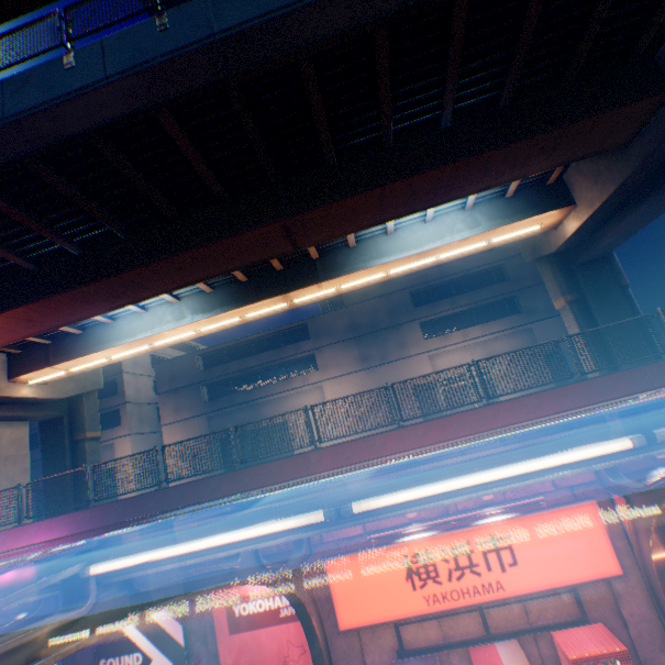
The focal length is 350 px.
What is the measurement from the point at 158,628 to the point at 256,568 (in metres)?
6.24

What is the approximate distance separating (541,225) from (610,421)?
1618 cm

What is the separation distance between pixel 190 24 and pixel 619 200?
15.3 m

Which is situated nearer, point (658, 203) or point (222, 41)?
point (222, 41)

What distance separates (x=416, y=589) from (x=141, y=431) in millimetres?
33344

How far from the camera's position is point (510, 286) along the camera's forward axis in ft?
99.0

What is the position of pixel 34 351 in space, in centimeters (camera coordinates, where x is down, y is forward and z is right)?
(95, 1781, -1501)

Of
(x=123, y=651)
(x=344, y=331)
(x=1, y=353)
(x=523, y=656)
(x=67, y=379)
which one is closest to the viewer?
(x=523, y=656)

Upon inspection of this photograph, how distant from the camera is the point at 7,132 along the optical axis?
8629 millimetres

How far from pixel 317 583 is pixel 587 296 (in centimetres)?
1821

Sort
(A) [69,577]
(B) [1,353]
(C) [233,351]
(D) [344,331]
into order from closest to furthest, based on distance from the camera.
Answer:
(A) [69,577]
(B) [1,353]
(D) [344,331]
(C) [233,351]

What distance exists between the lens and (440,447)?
9279 millimetres

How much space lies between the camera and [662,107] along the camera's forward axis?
10.1 metres

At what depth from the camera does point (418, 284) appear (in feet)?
104

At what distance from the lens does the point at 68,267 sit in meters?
11.8

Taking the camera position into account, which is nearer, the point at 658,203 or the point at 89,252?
the point at 89,252

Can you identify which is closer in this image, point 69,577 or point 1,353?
point 69,577

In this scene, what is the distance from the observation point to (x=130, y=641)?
9404mm

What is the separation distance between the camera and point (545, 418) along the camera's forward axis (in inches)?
354

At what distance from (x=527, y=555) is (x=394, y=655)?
13.2 feet

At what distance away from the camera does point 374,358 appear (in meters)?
30.8

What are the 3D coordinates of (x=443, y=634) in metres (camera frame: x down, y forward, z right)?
(7.26, 8.35, 2.67)

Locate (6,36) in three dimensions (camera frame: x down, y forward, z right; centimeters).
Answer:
(-761, 919, -840)
